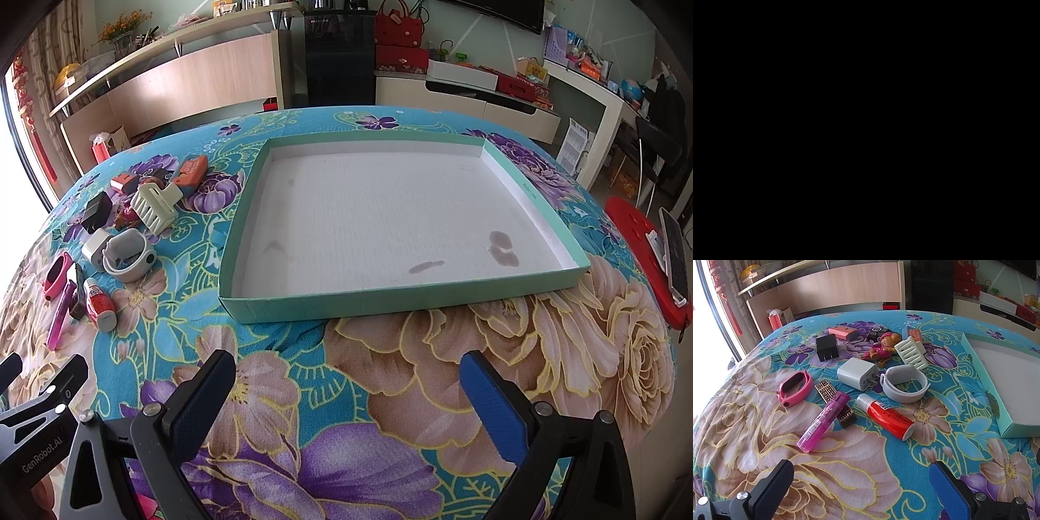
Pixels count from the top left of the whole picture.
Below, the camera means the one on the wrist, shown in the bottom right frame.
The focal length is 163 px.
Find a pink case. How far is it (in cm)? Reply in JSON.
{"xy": [841, 332], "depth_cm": 32.4}
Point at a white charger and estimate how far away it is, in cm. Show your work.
Pixel: (857, 373)
Edge pixels: (840, 366), (875, 380)
Apparent size = √((875 - 840)² + (380 - 366)²) = 38 px
True size ≈ 5.2 cm
Distance = focal length × true size / apparent size = 163 × 5.2 / 38 = 22.3 cm
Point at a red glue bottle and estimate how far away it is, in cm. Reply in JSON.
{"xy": [886, 415], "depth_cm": 16.3}
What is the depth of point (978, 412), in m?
0.171
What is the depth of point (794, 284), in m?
1.112
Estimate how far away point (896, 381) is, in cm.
21.3
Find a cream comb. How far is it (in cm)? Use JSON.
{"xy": [910, 352], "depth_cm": 21.3}
